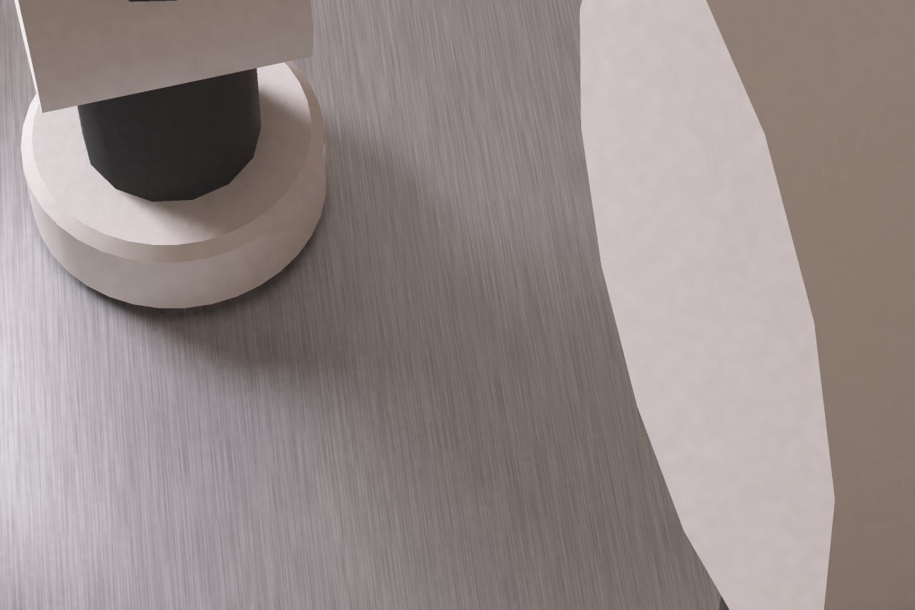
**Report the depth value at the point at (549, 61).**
85.2 cm

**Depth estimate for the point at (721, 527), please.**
25.4 cm

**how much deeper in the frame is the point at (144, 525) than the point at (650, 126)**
50.6 cm

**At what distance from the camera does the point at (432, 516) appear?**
75.5 cm

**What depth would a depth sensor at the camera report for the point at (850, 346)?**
20.9 cm

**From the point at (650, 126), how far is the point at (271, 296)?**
55.8 cm

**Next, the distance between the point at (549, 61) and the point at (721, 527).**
60.8 cm

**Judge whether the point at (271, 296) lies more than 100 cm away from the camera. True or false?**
false

